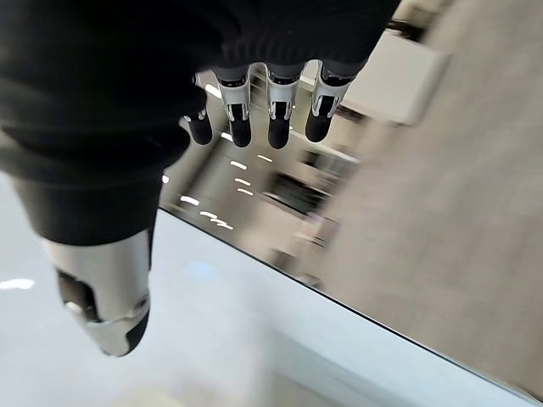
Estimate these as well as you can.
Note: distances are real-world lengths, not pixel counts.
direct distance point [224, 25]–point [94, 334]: 106 mm
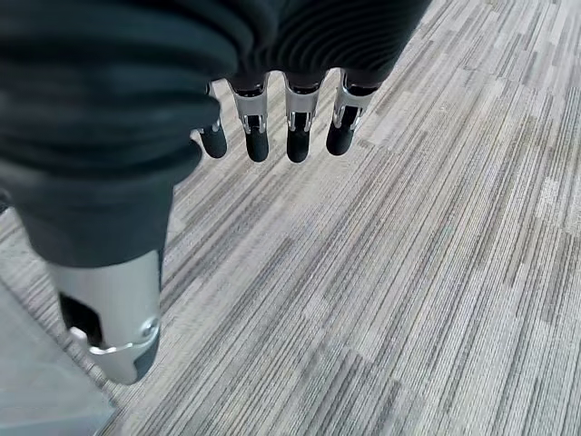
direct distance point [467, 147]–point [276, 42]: 784 mm
